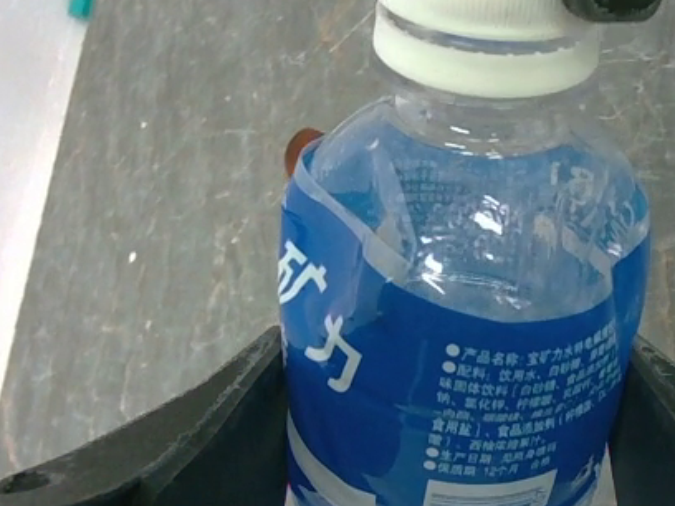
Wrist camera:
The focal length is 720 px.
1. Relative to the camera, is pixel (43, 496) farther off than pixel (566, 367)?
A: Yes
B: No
B
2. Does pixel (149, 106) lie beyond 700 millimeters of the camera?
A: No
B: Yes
A
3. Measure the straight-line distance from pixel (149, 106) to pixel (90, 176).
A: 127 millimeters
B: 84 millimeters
B
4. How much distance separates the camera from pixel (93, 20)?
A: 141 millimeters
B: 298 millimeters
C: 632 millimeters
C
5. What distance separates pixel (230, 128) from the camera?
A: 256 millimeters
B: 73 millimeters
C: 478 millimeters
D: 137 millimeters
C
